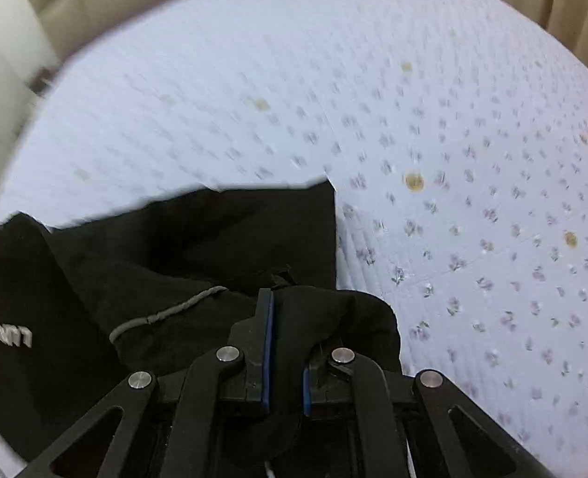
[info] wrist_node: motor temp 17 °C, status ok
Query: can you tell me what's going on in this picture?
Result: a black gripper is at a bunched-up piece of dark clothing or cloth lying on a pale surface with a small floral print.
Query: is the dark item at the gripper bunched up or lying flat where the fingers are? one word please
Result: bunched
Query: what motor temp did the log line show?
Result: the log shows a motor temp of 17 °c.
Query: When you look at this picture and think about how far things are from the camera, which would you say is nearer, the spot at pixel (x=286, y=370) or the spot at pixel (x=322, y=224)? Answer in JSON.
Result: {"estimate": "spot at pixel (x=286, y=370)"}
Query: How far back from the lens is the spot located at (x=192, y=251), in cm? Answer in JSON.
Result: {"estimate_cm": 24.1}
Query: distance from camera to the spot at pixel (x=221, y=121), in cm? Answer in JSON.
Result: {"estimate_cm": 35.0}
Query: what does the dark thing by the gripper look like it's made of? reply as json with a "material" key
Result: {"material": "fabric"}
Query: Work out how far the spot located at (x=426, y=101) is from the camera's viewpoint. Give it in cm. Answer in JSON.
Result: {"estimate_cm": 31.1}
